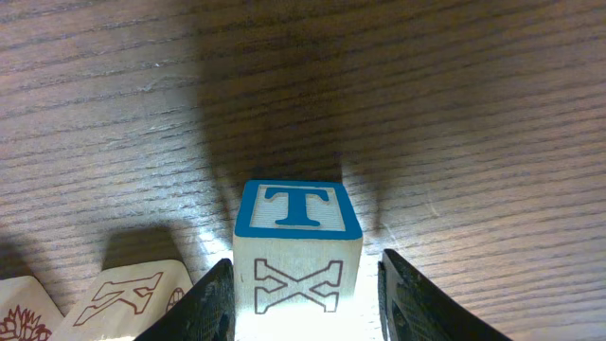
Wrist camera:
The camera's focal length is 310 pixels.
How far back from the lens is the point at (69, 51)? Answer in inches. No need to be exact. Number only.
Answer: 3
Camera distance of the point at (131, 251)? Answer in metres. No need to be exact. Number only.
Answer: 0.10
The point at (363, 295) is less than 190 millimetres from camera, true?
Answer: Yes.
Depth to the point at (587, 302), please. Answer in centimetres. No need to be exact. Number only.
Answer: 12
